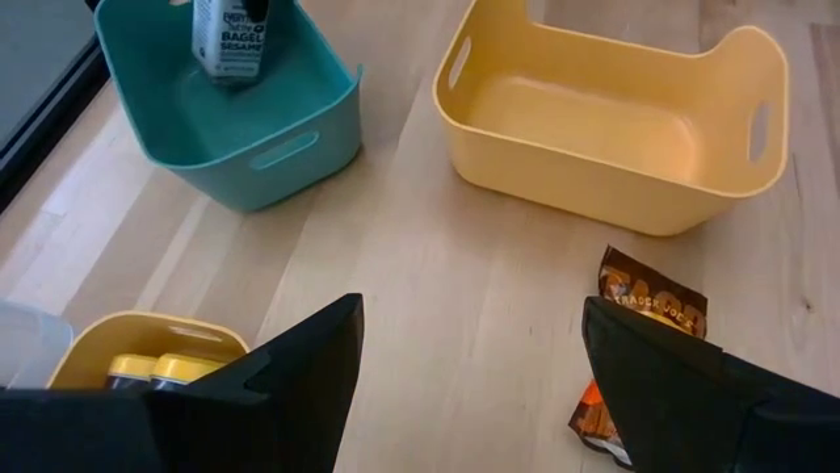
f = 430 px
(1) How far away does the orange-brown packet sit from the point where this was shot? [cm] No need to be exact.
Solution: Roughly 27 cm.
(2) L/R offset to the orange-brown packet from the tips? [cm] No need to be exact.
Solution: Right: 12 cm.
